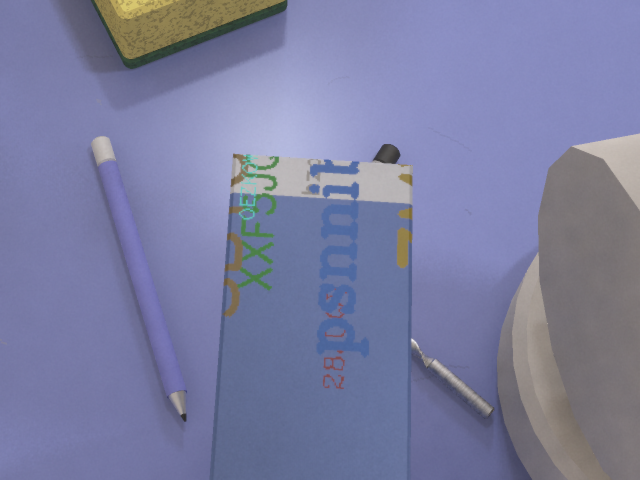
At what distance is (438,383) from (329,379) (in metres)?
0.202

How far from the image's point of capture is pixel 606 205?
0.360 meters

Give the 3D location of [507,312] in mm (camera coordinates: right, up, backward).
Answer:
(66, -26, -472)

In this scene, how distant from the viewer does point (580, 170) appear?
37.4 cm

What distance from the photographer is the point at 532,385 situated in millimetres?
430

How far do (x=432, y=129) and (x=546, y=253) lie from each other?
0.347 ft

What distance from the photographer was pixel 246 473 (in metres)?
0.259

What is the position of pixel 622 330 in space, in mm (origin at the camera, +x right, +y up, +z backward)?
(83, -25, -365)

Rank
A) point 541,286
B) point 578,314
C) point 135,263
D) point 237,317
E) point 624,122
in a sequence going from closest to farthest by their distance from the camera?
1. point 237,317
2. point 578,314
3. point 541,286
4. point 135,263
5. point 624,122

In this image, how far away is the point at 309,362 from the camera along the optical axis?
26.9cm

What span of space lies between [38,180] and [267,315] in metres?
0.236

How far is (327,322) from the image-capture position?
0.895 ft

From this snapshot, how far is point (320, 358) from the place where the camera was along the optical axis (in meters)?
0.269

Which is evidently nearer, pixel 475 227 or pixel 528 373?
pixel 528 373

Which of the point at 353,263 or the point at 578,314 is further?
the point at 578,314

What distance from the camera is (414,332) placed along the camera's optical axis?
1.549ft

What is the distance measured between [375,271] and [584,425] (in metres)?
0.159
